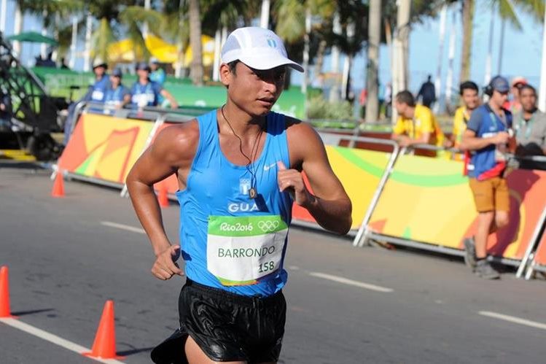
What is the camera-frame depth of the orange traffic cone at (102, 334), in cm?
782.0
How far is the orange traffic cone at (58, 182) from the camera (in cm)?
1756.2
